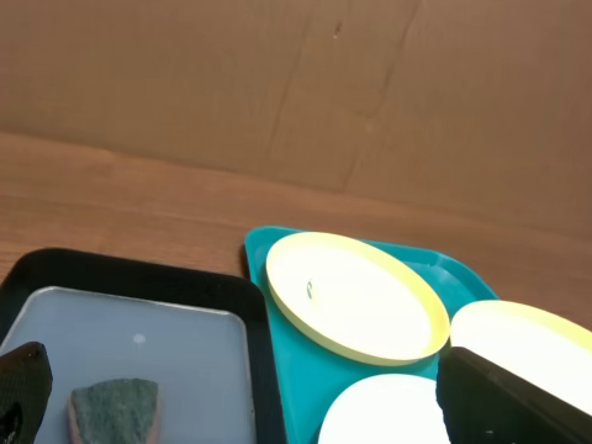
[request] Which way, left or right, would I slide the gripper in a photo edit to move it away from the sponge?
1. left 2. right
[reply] 2. right
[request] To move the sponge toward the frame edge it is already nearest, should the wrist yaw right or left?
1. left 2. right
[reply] 2. right
